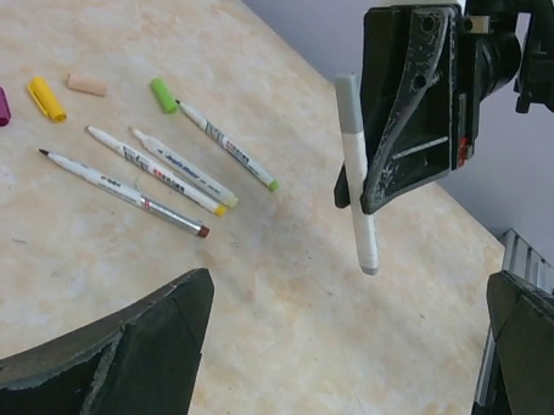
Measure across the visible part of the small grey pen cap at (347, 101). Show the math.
Actual size ≈ 3.0 cm
Edges: (344, 73), (352, 132)
Size in pixels = √((352 - 344)² + (132 - 73)²) = 60 px
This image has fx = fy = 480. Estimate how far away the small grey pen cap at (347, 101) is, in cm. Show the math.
Distance = focal length · actual size / size in pixels = 480 · 3.0 / 60 = 24.0 cm
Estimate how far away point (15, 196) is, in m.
0.319
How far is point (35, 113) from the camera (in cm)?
37.0
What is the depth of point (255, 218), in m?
0.445
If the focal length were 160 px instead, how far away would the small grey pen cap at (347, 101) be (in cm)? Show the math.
Distance = focal length · actual size / size in pixels = 160 · 3.0 / 60 = 8.0 cm
